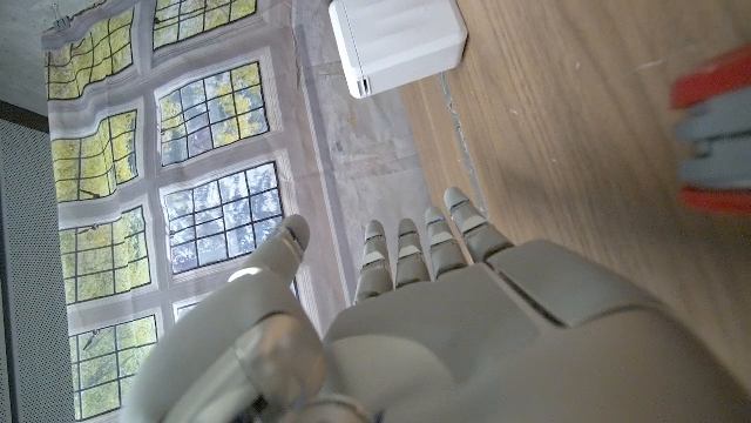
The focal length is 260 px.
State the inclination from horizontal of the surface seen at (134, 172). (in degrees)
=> 83°
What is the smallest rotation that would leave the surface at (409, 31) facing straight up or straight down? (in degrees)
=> 89°
